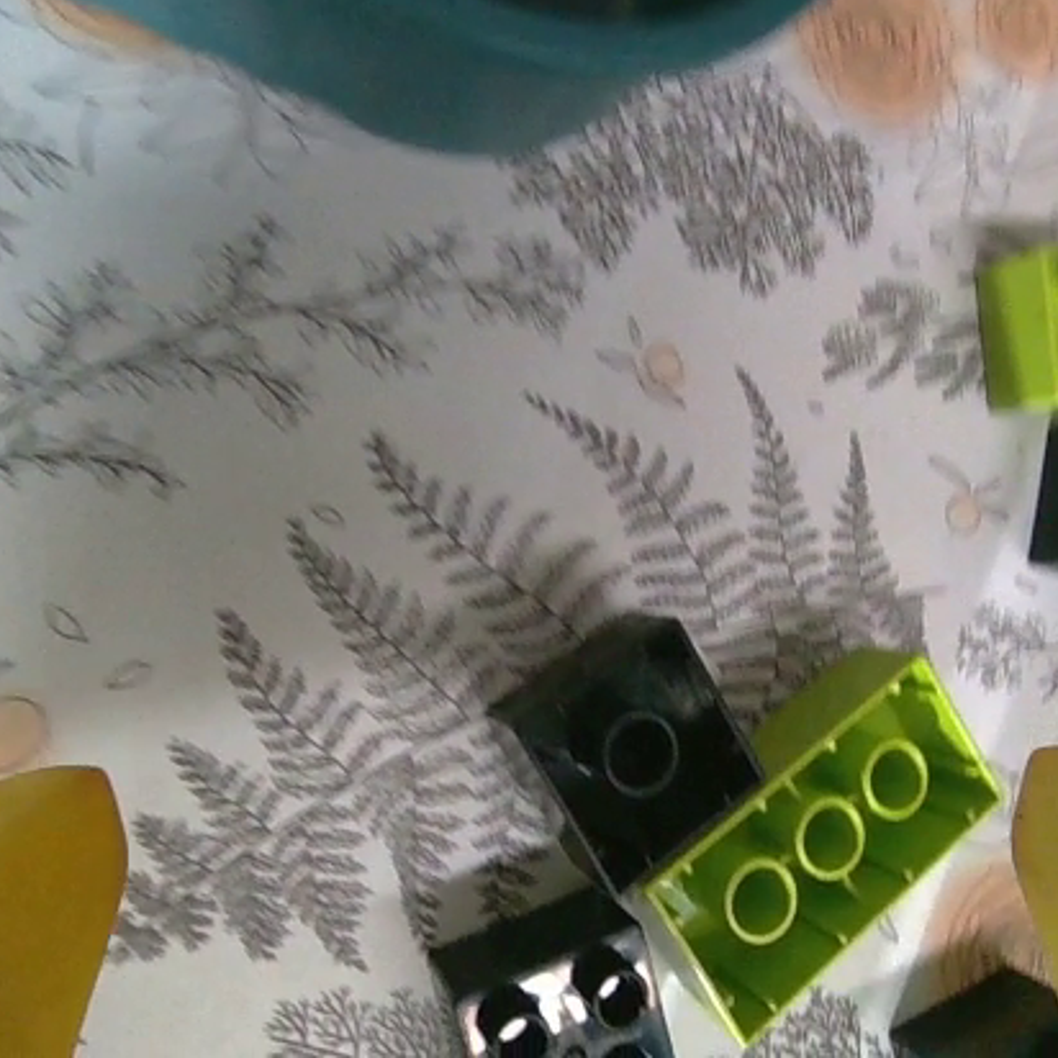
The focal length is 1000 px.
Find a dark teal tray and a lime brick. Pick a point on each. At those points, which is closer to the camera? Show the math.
Dark teal tray: pixel (365, 16), depth ≈ 11.5 cm
Lime brick: pixel (879, 776), depth ≈ 17.5 cm
Compare the depths: 11.5 < 17.5
Closer: dark teal tray
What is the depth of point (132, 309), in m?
0.160
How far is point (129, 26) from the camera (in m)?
0.164
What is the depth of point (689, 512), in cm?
18.8
